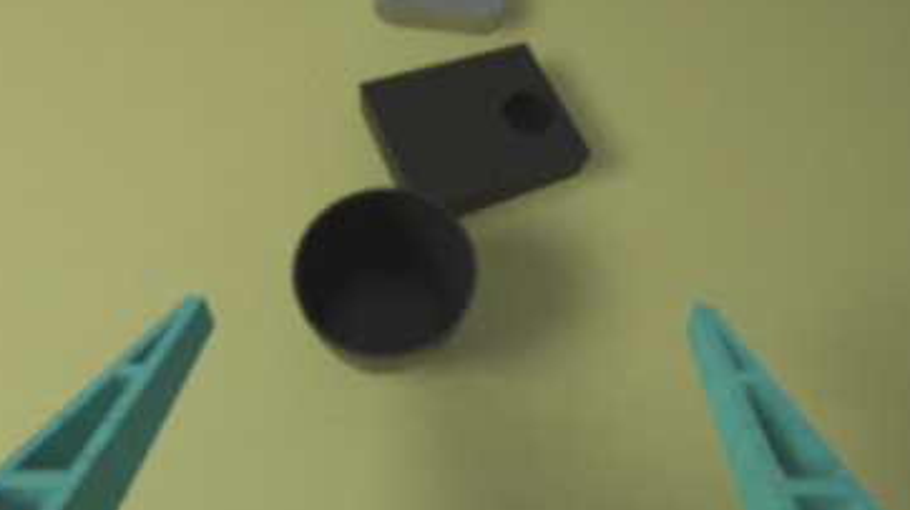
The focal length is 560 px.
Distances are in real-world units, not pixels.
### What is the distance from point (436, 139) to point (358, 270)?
5.2 cm

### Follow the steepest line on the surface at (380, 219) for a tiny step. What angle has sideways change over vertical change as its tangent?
3 degrees

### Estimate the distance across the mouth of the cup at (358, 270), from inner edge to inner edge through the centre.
4.5 cm

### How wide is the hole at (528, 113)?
2.0 cm

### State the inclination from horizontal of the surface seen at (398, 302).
0 degrees

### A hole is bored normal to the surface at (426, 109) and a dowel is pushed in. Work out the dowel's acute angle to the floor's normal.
0 degrees

